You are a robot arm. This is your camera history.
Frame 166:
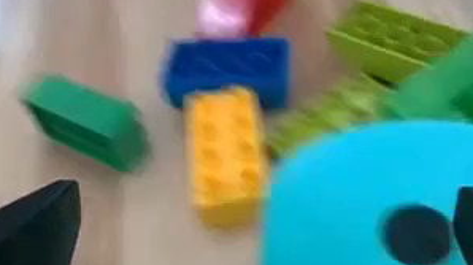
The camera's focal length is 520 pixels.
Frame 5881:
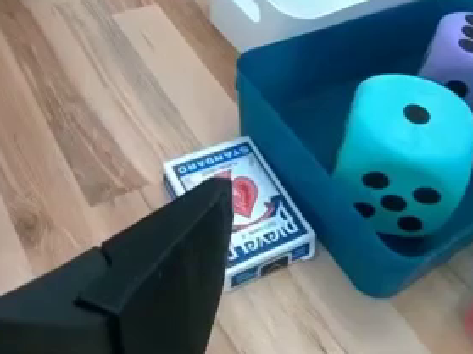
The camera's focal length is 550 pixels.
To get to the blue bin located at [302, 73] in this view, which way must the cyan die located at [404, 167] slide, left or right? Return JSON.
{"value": "left"}
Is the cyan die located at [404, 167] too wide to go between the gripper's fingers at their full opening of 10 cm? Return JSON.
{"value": false}
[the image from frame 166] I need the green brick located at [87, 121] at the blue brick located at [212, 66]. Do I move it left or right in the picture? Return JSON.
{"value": "right"}
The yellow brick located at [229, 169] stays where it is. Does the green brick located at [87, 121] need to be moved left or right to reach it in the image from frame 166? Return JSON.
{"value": "right"}
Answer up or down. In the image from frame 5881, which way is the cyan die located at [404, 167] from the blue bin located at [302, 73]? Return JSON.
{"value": "down"}
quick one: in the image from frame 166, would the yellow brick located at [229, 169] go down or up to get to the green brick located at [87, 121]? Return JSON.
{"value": "up"}
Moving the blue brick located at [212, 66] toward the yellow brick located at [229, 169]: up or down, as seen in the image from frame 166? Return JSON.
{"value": "down"}
